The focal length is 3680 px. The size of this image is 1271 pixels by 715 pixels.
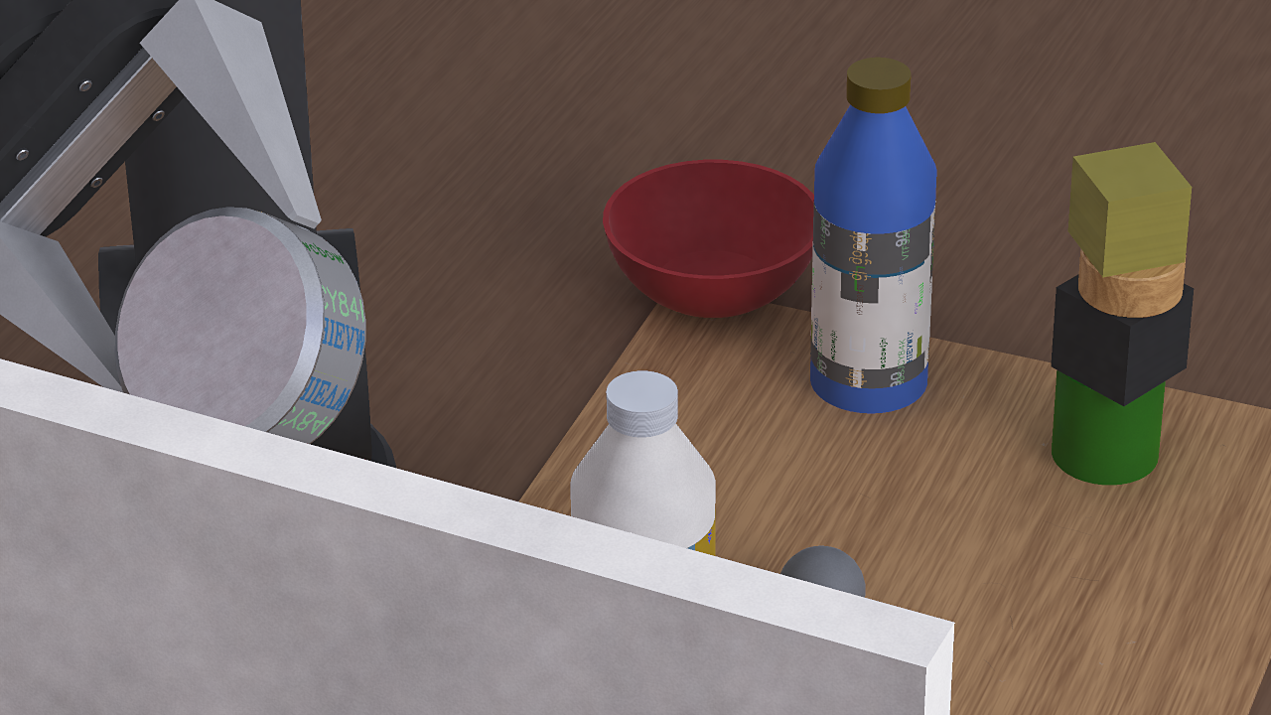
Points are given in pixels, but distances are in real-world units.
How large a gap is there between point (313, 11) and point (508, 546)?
1.199 m

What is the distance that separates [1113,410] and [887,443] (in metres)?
0.117

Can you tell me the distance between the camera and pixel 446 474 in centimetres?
176.9

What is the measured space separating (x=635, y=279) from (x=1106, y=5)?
0.431 meters

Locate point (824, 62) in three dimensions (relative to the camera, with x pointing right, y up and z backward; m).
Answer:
(0.107, 0.168, -2.088)

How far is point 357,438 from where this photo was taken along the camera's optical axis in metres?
1.651

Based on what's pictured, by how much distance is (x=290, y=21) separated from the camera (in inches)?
60.89

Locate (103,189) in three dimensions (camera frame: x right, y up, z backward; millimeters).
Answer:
(-287, 91, -1984)

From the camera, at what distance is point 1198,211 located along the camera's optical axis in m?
1.956

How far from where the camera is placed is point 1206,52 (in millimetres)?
2093

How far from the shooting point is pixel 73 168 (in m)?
1.306

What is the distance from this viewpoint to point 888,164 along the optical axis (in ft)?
5.676

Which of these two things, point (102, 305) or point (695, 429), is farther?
point (695, 429)

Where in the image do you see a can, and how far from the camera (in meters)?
[243,324], 1.239 meters

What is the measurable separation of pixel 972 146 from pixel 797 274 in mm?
205

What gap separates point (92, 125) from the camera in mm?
1294

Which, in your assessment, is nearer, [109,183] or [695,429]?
[695,429]

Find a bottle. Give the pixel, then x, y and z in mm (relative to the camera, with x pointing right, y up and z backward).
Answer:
[873, 248], at (113, 52, -1748)

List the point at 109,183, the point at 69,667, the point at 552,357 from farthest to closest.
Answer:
the point at 109,183
the point at 552,357
the point at 69,667
